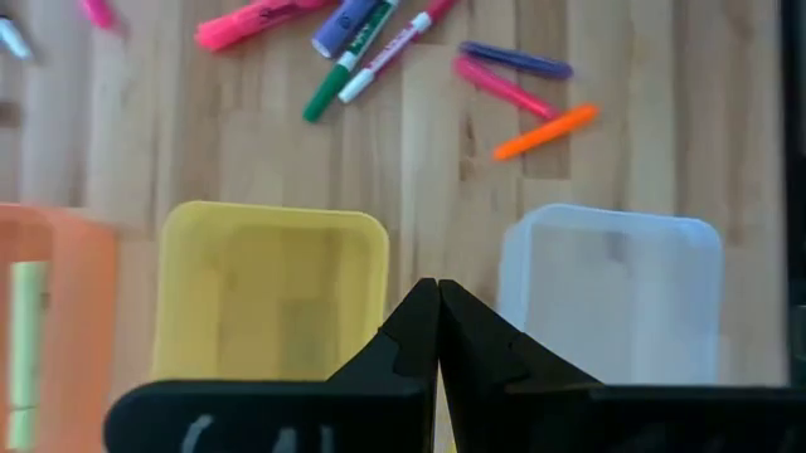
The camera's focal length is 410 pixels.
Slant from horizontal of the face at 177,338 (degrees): 89
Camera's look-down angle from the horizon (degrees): 85
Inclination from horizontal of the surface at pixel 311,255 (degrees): 3
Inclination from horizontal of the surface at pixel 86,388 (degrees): 85
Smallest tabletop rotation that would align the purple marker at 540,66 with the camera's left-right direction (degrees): 11
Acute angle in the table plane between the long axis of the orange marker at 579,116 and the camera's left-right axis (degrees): 27
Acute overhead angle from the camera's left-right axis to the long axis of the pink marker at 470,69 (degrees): 29
